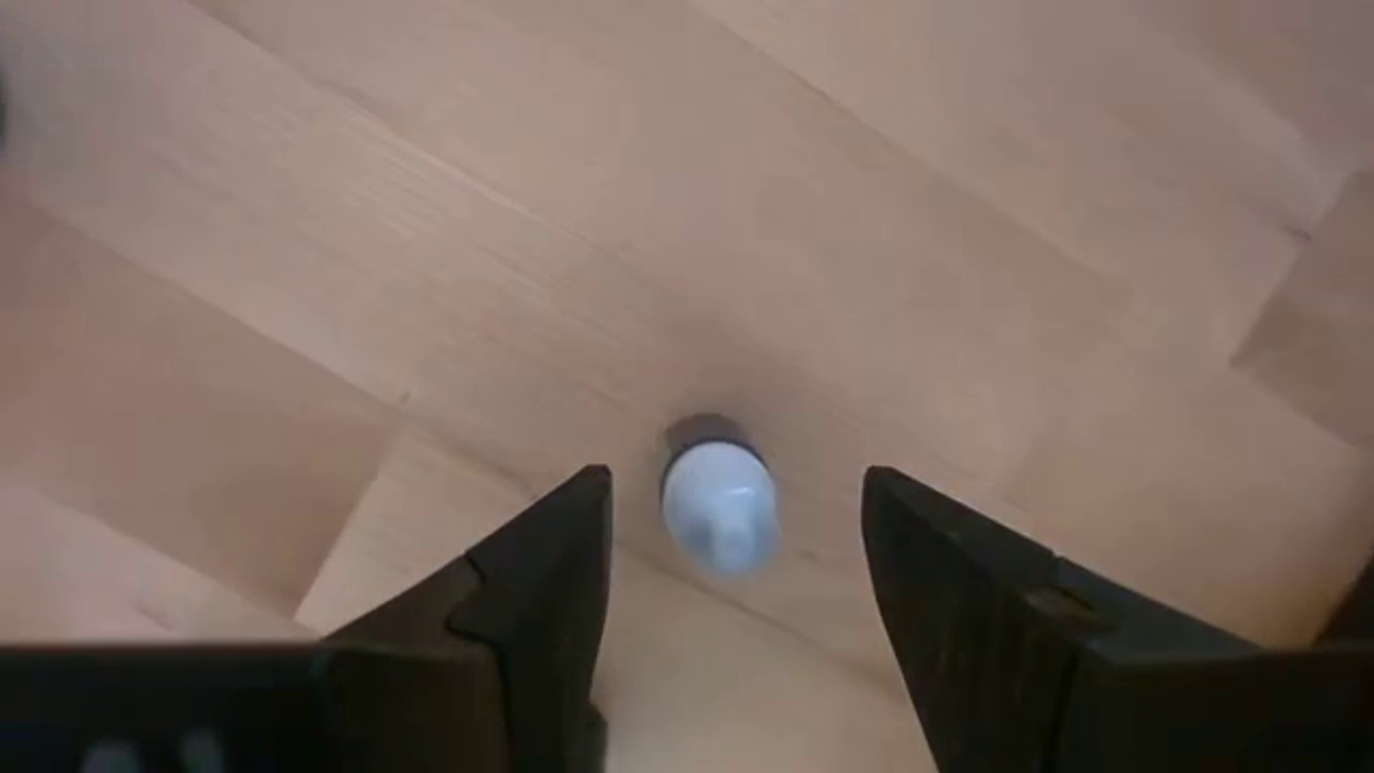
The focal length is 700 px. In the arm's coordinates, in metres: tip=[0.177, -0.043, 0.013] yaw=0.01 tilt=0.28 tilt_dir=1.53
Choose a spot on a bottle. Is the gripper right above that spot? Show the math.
Bottle: pixel (718, 482)
Where the gripper would land: (745, 488)
Error right in the image ≈ -0.005 m
Error up in the image ≈ 0.001 m
Image right, in the arm's axes = (cos(yaw), sin(yaw)) = (cos(0.01), sin(0.01)) = (1.000, 0.010)
Image up, in the arm's axes = (-sin(yaw), cos(yaw)) = (-0.010, 1.000)
Move = error right · image right + error up · image up = -0.005 · (1.000, 0.010) + 0.001 · (-0.010, 1.000) = (-0.005, 0.001) m
Goal = tip + move = (0.177, -0.043) + (-0.005, 0.001) = (0.172, -0.042) m
Length of the move = √((-0.005)² + 0.001²) = 0.005 m
Lined up (within 0.02 m)? 0.005 < 0.02, so yes
